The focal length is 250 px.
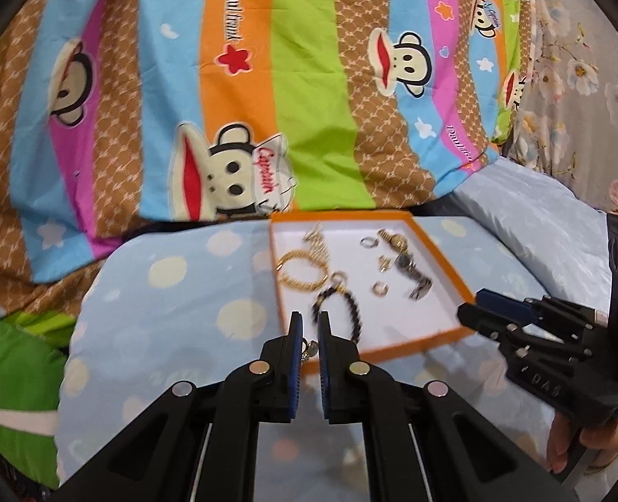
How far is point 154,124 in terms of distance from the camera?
323 mm

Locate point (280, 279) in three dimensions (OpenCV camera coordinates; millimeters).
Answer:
(-31, 31, 272)

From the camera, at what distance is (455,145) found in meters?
0.542

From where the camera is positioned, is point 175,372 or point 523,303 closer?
point 523,303

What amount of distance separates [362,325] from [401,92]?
1.757 ft

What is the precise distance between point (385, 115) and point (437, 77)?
26.2 cm

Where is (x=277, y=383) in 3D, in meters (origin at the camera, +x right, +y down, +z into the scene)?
(-0.011, 0.044, 0.075)

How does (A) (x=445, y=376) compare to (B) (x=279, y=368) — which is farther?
(A) (x=445, y=376)

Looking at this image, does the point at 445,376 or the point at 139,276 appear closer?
the point at 445,376

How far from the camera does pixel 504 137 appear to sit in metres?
0.735

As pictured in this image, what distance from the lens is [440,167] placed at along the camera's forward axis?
0.470 meters

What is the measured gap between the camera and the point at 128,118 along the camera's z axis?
1.039ft

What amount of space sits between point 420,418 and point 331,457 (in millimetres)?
130

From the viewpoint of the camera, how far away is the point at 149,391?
161 millimetres

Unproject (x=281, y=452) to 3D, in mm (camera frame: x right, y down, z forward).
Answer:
(-20, 148, 142)

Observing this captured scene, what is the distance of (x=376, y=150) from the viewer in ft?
1.524

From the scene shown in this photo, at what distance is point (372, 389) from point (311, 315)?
0.179 meters

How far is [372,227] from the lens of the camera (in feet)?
1.199

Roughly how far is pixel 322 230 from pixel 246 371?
11.32 inches

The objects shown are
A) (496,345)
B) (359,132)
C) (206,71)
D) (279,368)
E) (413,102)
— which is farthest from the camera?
(413,102)

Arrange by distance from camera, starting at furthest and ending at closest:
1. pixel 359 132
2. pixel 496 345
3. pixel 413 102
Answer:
pixel 413 102 → pixel 359 132 → pixel 496 345

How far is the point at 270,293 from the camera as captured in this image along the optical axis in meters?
0.262

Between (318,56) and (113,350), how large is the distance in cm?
57.0
